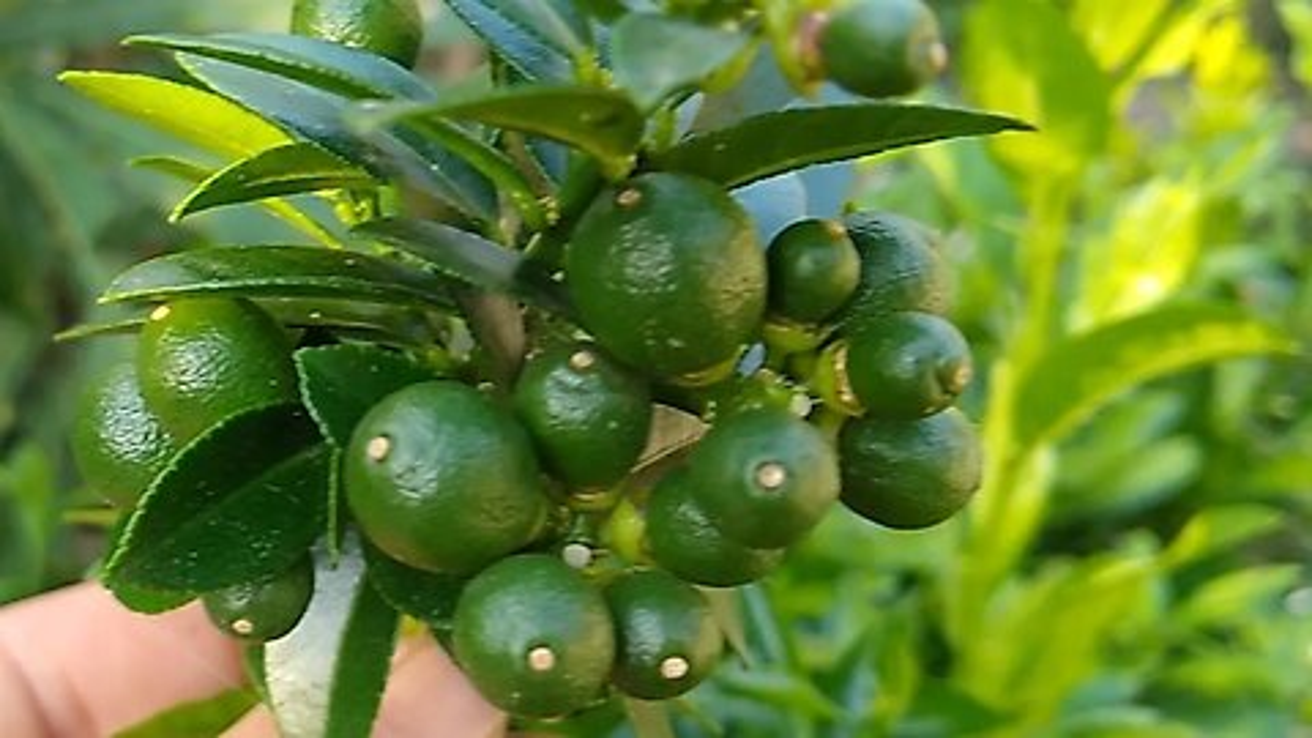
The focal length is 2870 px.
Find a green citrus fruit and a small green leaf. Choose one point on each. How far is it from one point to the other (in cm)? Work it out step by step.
Green citrus fruit: pixel (444, 479), depth ~ 27.4 cm
Small green leaf: pixel (821, 138), depth ~ 27.6 cm
Difference in the image plane ~ 4.9 cm
Depth difference = 27.6 - 27.4 = 0.2 cm
Distance = sqrt(difference in the image plane**2 + depth difference**2) = sqrt(4.9**2 + 0.2**2) = 4.9 cm
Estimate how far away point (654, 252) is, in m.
0.27
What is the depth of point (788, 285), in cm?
28.1
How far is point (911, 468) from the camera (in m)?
0.29
